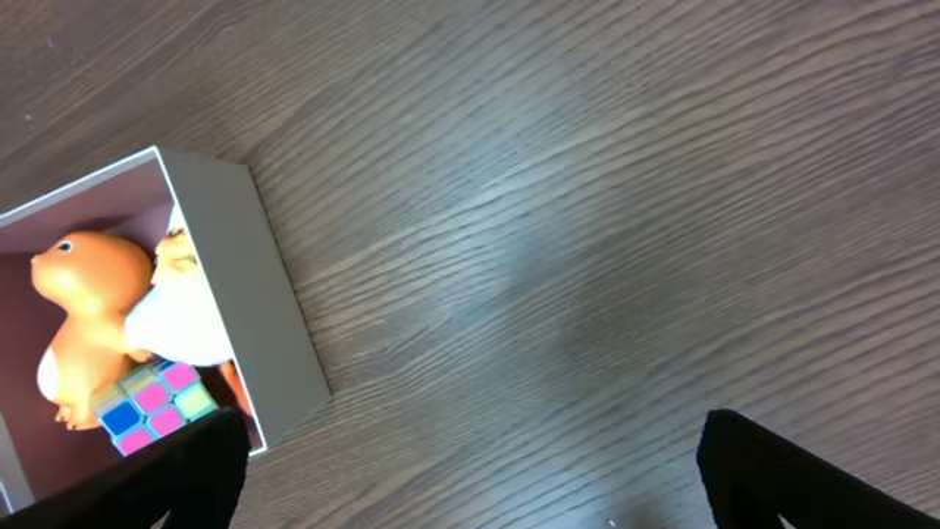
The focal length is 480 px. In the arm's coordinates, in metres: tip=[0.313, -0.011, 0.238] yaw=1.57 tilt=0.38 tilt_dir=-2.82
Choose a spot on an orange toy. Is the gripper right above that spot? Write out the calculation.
Orange toy: at (93, 271)
Going straight down, the gripper lands at: (511, 289)
Error right in the image ≈ -0.288 m
Error up in the image ≈ 0.011 m
Image right, in the arm's axes = (cos(yaw), sin(yaw)) = (cos(1.57), sin(1.57)) = (0.001, 1.000)
Image up, in the arm's axes = (-sin(yaw), cos(yaw)) = (-1.000, 0.001)
Move = error right × image right + error up × image up = -0.288 × (0.001, 1.000) + 0.011 × (-1.000, 0.001) = (-0.011, -0.288) m
New position = tip + move = (0.313, -0.011) + (-0.011, -0.288) = (0.302, -0.299) m
Distance to move = √((-0.011)² + (-0.288)²) = 0.288 m
Lined up (within 0.02 m)? 0.288 ≥ 0.02, so no
